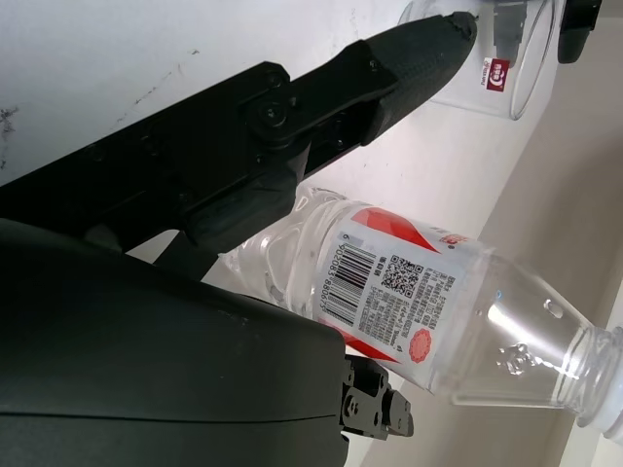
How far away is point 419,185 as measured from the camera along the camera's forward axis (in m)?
0.351

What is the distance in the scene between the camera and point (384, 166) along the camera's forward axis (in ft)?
0.931

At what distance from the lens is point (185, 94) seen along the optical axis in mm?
138

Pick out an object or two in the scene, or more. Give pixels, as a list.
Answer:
- bottle (420, 291)

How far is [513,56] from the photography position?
211 millimetres

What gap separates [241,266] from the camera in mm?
185
